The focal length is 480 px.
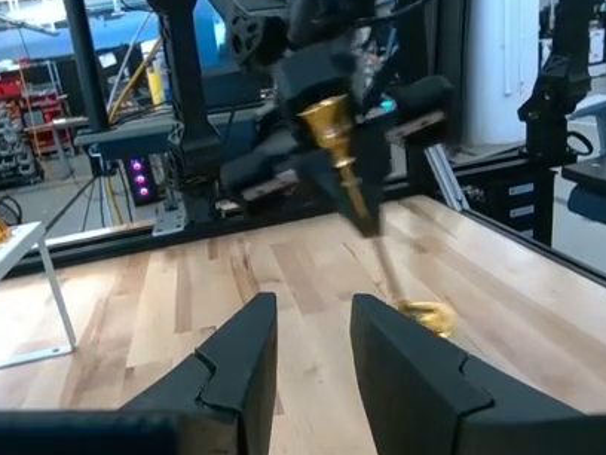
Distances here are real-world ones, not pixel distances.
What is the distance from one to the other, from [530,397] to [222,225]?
29.48 inches

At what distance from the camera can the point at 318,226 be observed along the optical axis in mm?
763

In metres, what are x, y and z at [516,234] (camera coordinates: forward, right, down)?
(0.673, 0.289, 0.009)

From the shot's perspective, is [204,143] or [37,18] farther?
[37,18]

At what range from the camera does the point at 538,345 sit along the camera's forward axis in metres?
0.420

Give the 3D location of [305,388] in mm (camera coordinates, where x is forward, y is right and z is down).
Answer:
(404, 1, 135)

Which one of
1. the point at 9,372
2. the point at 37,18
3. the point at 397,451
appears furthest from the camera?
the point at 37,18

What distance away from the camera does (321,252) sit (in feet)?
2.188

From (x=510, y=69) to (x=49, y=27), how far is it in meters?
3.714

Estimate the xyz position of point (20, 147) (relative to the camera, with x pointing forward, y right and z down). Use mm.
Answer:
(3748, -2303, -646)

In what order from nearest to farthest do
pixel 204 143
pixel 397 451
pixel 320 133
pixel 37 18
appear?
pixel 397 451, pixel 320 133, pixel 204 143, pixel 37 18

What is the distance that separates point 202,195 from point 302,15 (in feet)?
1.625

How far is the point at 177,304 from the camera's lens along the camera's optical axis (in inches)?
22.58

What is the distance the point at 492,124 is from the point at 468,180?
346.7 cm

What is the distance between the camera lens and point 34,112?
3.773 m

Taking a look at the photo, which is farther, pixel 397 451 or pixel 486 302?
pixel 486 302

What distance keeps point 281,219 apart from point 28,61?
386.0cm

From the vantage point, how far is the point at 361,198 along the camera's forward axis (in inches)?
13.32

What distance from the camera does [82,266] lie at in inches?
28.30

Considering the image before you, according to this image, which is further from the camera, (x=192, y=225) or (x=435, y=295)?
(x=192, y=225)

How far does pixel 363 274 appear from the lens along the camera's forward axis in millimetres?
590

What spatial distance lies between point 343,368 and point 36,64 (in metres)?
4.202

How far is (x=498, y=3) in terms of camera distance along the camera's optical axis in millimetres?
3766
